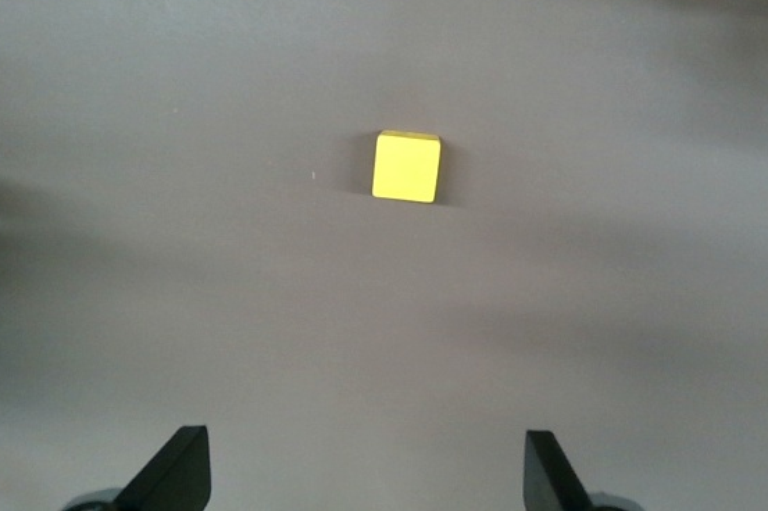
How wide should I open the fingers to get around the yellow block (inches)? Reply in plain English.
Measured across, the yellow block comes to 1.9 inches.
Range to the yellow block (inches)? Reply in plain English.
The depth of the yellow block is 16.8 inches.
